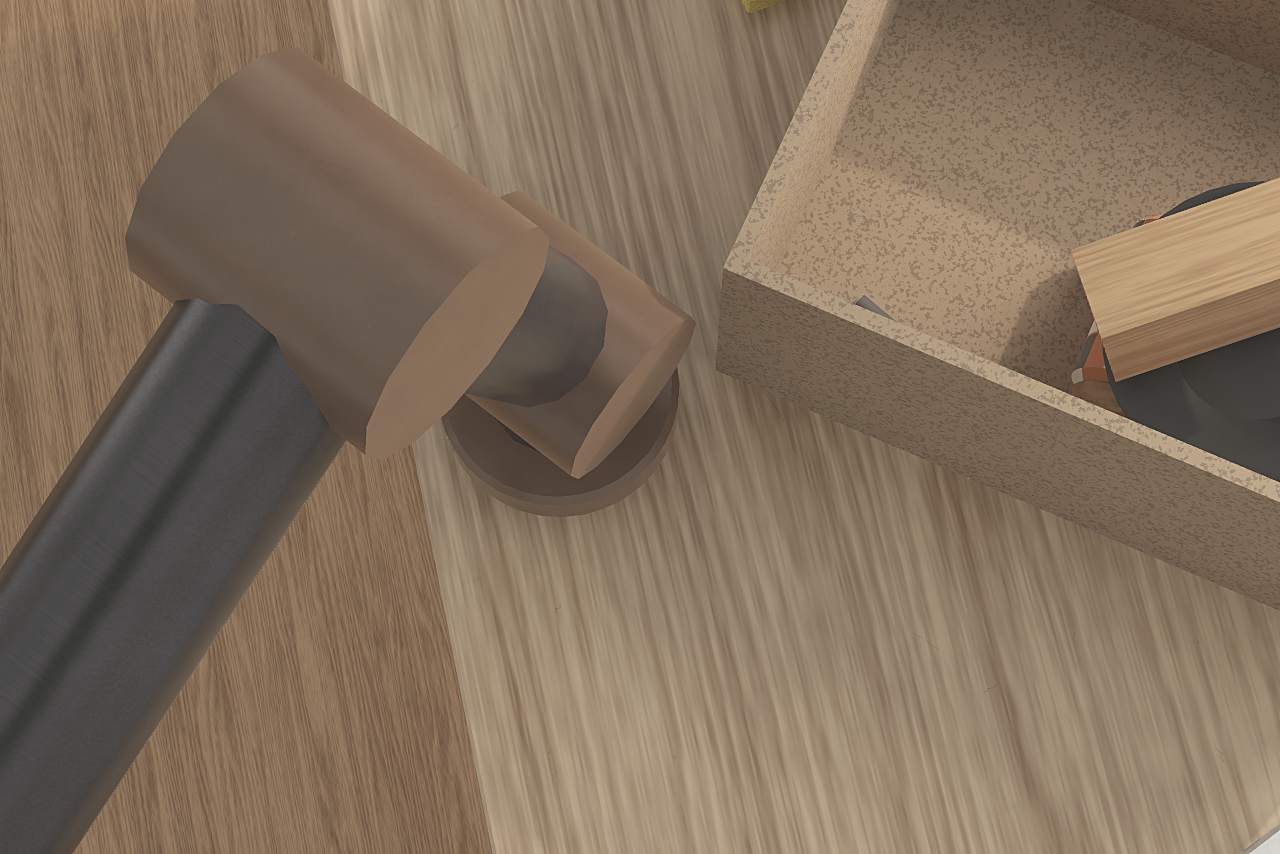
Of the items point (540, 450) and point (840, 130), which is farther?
point (840, 130)

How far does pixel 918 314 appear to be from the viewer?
47.57 inches

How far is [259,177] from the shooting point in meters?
0.71

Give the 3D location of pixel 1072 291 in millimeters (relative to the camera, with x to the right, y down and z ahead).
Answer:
(241, -75, 1211)

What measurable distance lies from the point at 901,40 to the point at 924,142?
64 millimetres

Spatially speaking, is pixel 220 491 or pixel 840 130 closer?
pixel 220 491

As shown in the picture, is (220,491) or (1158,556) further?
(1158,556)

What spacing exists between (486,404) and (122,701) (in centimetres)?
35.4

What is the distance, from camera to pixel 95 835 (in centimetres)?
182.3

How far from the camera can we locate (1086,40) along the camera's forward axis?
4.102ft

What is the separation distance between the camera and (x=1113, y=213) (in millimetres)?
1222

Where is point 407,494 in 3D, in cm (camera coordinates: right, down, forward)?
(-20.3, 5.9, 189.7)

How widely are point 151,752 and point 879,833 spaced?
2.914 ft

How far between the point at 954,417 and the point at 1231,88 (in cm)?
29.6

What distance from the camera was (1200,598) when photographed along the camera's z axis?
3.831 ft

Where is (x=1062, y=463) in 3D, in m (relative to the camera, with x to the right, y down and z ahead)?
(0.212, 0.018, 1.093)

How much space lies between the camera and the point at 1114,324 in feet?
3.40

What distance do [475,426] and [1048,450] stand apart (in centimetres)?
30.2

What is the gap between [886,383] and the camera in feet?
3.59

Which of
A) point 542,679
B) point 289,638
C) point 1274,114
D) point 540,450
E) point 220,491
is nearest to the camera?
point 220,491

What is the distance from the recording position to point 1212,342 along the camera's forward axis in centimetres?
107.3

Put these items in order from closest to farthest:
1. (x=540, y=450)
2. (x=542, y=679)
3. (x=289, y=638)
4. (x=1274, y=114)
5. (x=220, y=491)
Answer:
1. (x=220, y=491)
2. (x=540, y=450)
3. (x=542, y=679)
4. (x=1274, y=114)
5. (x=289, y=638)

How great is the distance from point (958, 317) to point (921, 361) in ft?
0.57
